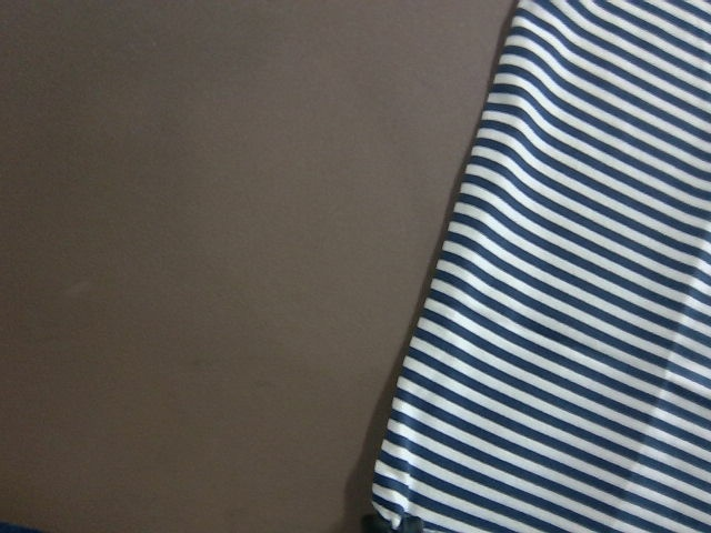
the spot at (204, 413) z-depth ... 16.1 centimetres
distance camera to the spot at (300, 333) ... 16.3 centimetres
the spot at (123, 26) / the spot at (204, 413) distance ... 12.5 centimetres
